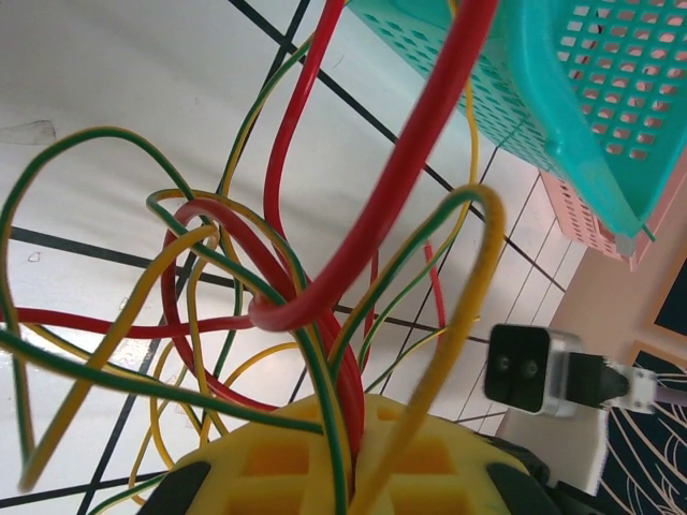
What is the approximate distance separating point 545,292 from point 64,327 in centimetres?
54.2

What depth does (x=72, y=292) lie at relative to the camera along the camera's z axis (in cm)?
14.4

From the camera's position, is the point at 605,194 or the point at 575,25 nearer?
the point at 605,194

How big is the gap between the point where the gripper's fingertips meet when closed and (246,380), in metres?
0.139

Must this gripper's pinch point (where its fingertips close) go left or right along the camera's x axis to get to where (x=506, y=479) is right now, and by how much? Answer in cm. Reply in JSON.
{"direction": "right", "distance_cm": 2.2}

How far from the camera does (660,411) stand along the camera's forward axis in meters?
0.576

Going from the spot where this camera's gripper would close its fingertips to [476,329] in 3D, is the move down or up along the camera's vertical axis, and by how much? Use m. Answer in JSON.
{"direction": "down", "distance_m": 0.036}

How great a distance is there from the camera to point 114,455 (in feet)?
0.589

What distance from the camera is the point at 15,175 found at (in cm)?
12.2

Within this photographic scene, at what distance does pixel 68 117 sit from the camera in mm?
126

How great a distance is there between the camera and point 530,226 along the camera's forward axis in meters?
0.427

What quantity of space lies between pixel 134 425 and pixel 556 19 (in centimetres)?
36.1

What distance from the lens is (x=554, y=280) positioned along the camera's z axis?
55.7 cm

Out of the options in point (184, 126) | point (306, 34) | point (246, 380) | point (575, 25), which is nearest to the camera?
point (184, 126)

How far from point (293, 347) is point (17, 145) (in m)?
0.153

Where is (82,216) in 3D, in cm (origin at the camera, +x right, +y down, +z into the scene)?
(-8.5, -1.4, 13.8)

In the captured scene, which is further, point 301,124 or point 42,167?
point 301,124

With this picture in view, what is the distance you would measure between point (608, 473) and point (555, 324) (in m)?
0.217

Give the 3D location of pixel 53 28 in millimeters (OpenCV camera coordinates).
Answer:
(-80, -64, 117)

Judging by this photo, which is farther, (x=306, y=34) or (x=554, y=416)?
(x=554, y=416)

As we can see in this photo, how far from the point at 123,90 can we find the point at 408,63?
0.454ft

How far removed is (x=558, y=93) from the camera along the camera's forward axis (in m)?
0.110

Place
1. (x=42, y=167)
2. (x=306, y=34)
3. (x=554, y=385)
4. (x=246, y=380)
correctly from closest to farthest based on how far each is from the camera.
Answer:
(x=42, y=167) → (x=306, y=34) → (x=554, y=385) → (x=246, y=380)

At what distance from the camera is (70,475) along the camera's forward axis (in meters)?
0.168

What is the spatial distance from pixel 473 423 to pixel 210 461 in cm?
53.5

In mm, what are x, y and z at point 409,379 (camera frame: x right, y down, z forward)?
(57, 100, 355)

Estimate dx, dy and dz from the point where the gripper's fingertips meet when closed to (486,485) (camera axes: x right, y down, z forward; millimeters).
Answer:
(19, -3, -35)
